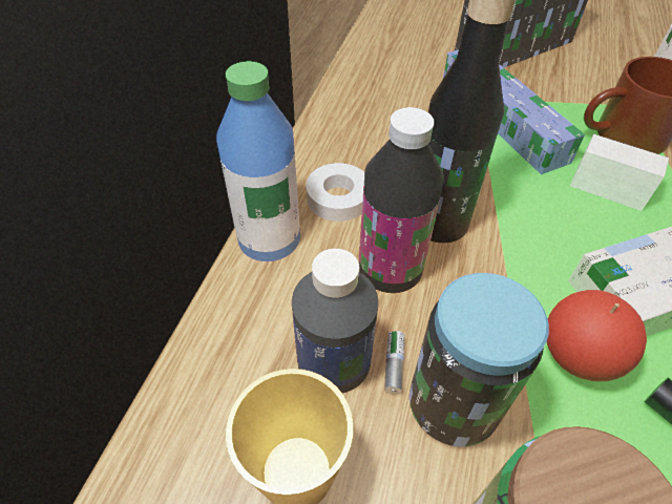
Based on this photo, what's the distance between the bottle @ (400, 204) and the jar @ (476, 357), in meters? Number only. 0.137
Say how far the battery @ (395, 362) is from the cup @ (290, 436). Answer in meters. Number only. 0.099
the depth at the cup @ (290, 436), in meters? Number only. 0.385
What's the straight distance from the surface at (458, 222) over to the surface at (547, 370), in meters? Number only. 0.152
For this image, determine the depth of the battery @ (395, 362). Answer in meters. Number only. 0.417
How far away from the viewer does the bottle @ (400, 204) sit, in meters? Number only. 0.388
